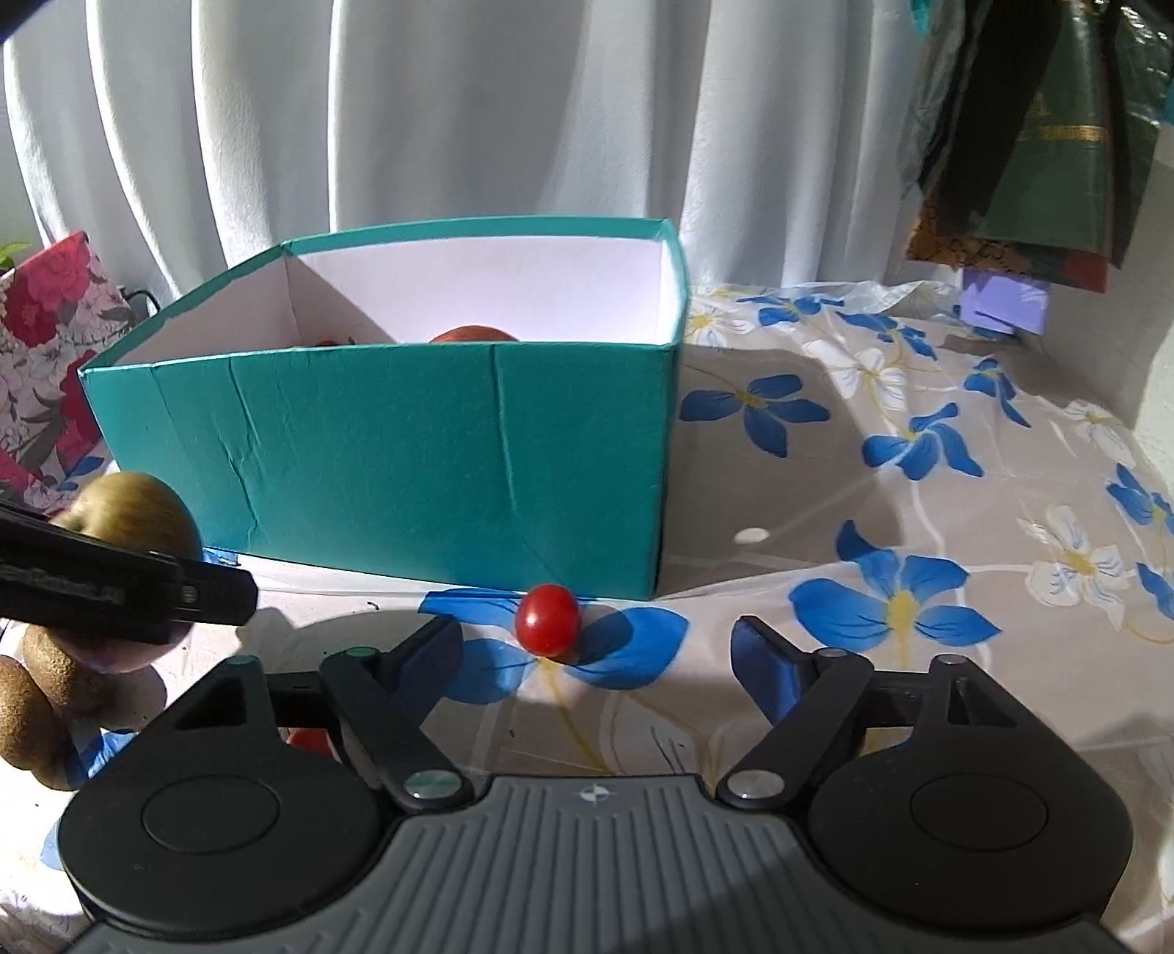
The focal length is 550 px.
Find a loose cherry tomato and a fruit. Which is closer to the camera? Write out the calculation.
Loose cherry tomato: at (547, 618), depth ≈ 19.2 cm
Fruit: at (140, 514), depth ≈ 12.7 cm
Compare the depths: 12.7 < 19.2
Closer to the camera: fruit
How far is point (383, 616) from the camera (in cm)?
21.3
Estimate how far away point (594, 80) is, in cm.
39.7
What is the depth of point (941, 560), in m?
0.233
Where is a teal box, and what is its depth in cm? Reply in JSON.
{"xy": [412, 456], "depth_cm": 18.4}
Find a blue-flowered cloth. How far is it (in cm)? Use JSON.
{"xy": [918, 514], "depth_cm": 25.9}
